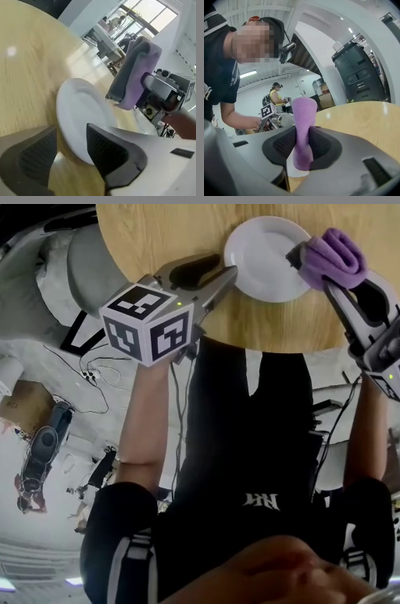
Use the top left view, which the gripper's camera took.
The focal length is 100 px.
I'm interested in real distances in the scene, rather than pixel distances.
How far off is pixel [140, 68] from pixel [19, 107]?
18.8 centimetres
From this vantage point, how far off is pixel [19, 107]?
11.1 centimetres
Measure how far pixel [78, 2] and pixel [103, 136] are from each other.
84.9 centimetres
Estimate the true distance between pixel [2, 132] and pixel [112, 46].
74.9 centimetres
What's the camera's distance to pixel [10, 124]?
9.5 centimetres
